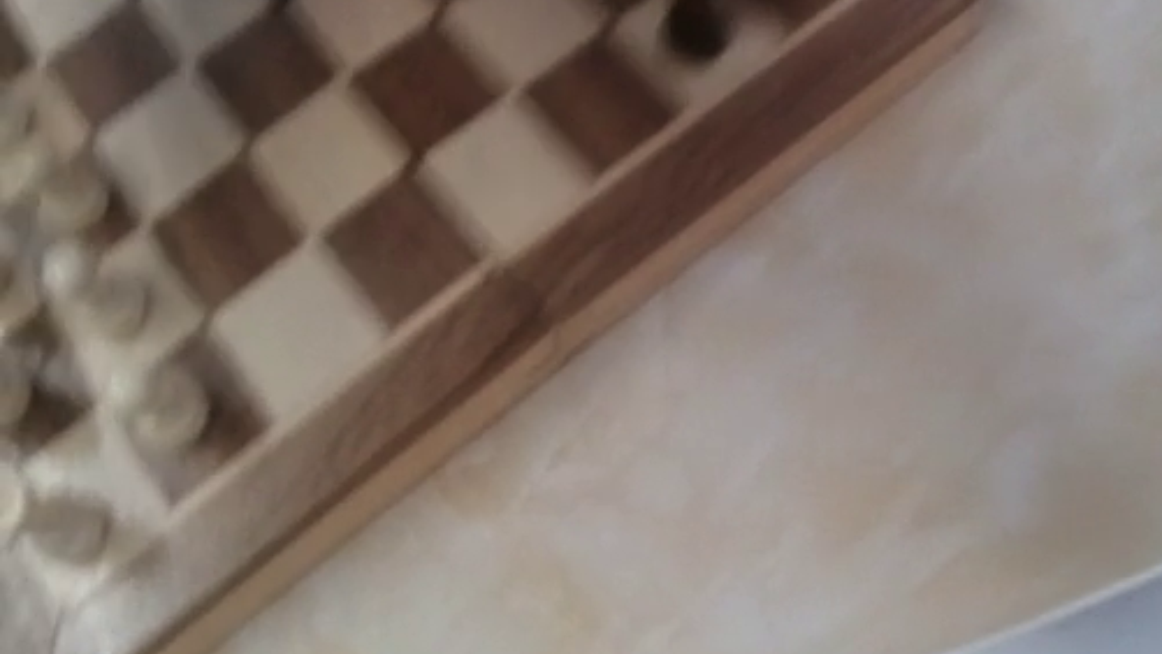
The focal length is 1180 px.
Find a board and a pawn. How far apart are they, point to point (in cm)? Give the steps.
Board: at (404, 147), depth ≈ 27.0 cm
Pawn: at (699, 26), depth ≈ 27.2 cm
Difference across the image ≈ 7.4 cm
Depth difference = 27.2 − 27.0 = 0.2 cm
Total distance = √(difference across the image² + depth difference²) = √(7.4² + 0.2²) = 7.4 cm
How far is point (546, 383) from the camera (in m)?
0.274
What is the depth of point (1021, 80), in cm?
31.2
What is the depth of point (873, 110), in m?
0.298
